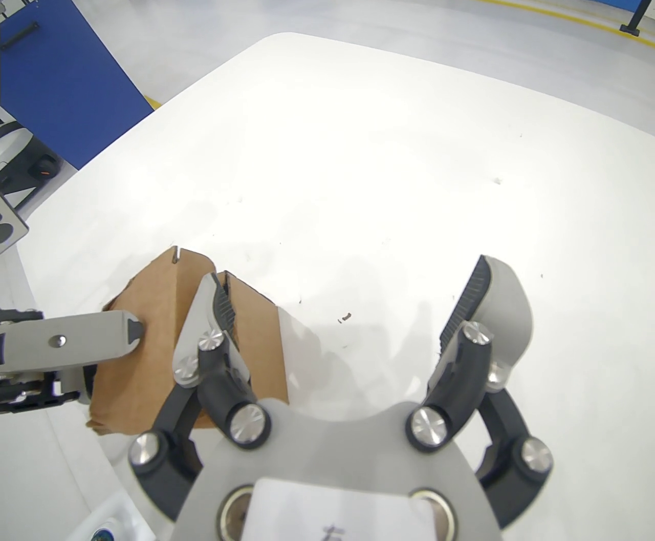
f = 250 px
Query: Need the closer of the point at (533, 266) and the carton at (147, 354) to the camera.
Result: The carton at (147, 354).
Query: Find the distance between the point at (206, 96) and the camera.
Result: About 0.404 m.
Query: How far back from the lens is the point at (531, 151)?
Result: About 0.271 m.
